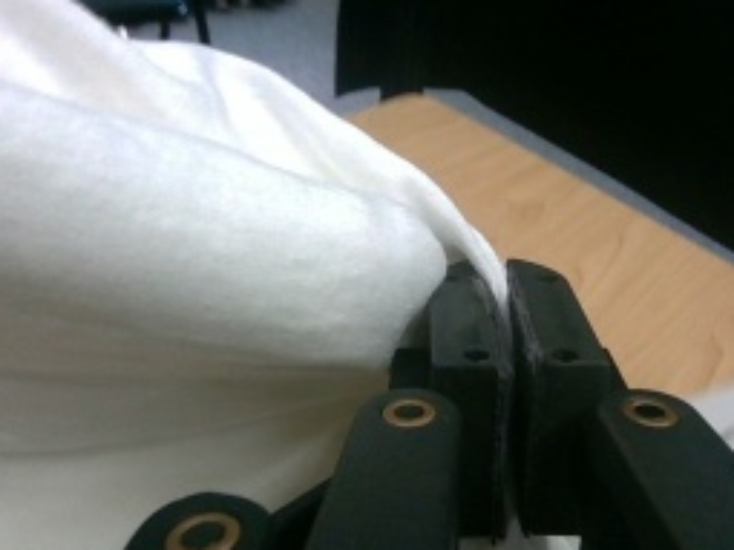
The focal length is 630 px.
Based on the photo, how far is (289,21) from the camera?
2327 millimetres

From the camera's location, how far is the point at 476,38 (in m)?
1.511

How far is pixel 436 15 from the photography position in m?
1.495

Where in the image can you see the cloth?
(113, 237)

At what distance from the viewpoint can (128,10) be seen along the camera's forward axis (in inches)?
46.14

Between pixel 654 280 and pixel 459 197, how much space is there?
157mm

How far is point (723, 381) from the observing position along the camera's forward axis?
0.354 metres

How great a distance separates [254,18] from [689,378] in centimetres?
225.7

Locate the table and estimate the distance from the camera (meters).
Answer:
(628, 263), 0.433 meters

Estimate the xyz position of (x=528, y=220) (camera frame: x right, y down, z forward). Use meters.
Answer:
(0.122, -0.041, 0.461)

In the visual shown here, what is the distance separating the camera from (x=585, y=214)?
18.67 inches

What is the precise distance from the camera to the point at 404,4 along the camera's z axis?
138.5cm

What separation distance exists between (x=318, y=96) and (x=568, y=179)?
4.910 ft

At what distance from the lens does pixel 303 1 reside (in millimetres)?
2488

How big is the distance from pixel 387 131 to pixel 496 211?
13.5 cm

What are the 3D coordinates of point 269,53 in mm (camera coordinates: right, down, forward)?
(-310, -719, 2097)
